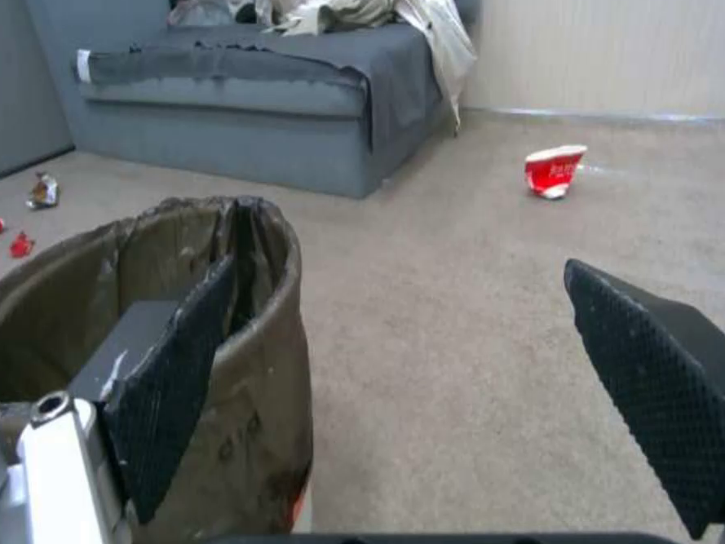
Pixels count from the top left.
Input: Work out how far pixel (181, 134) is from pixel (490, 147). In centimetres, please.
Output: 99 centimetres
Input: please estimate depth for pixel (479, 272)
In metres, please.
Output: 0.77 metres
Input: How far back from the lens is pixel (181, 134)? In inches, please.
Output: 51 inches
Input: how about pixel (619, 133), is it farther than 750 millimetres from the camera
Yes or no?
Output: Yes
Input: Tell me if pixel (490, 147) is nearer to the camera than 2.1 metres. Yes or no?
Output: Yes
